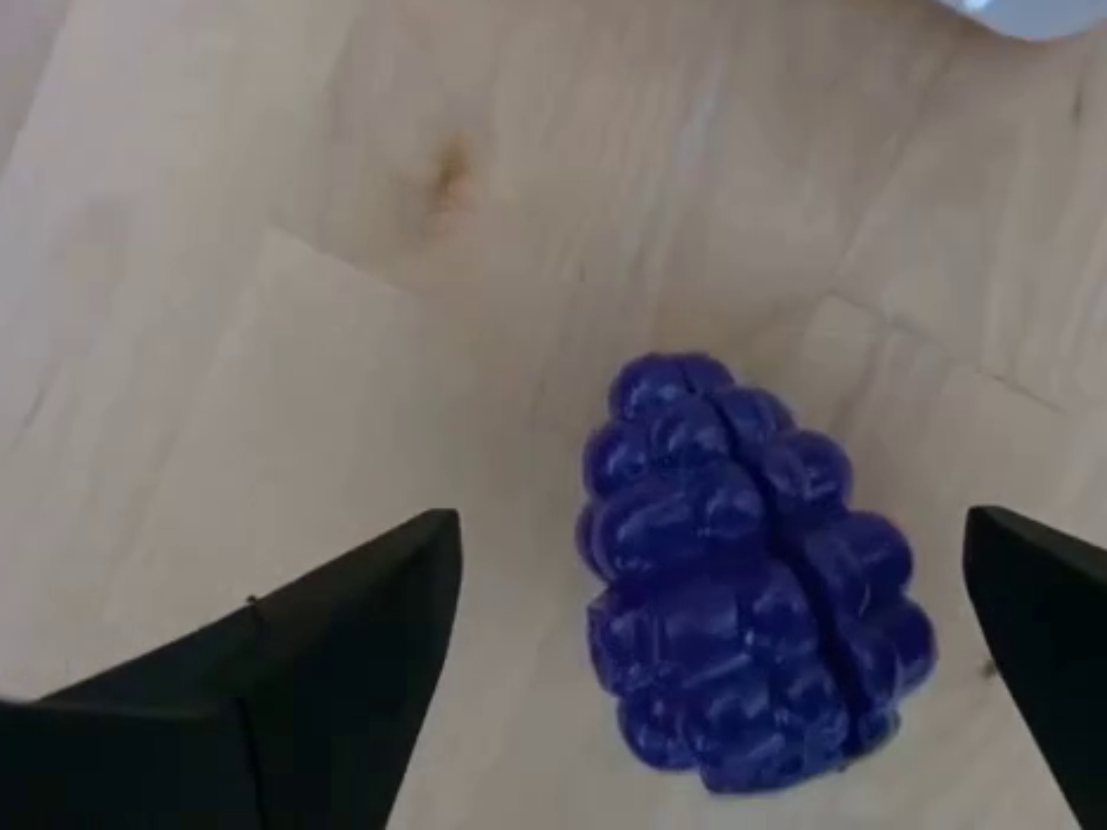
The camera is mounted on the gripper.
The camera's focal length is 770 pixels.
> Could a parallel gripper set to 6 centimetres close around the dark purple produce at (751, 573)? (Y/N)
Y
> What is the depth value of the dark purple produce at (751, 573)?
That's 9.5 centimetres.
